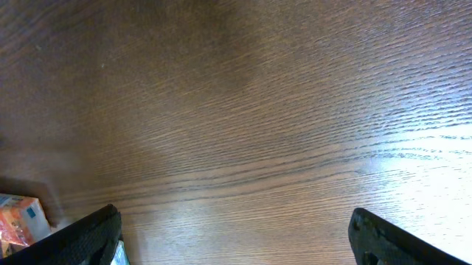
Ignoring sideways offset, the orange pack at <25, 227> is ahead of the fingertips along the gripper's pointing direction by 11.9 cm.
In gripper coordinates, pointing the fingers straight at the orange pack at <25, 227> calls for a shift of 22.8 cm left and 13.2 cm down.
